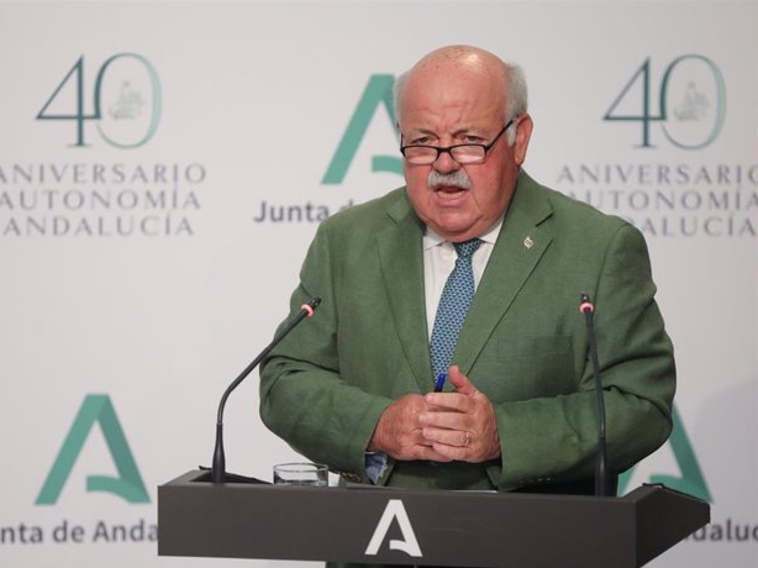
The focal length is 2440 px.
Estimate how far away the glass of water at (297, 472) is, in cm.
460.9
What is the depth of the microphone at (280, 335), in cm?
445.3
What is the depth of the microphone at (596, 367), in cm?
426.6
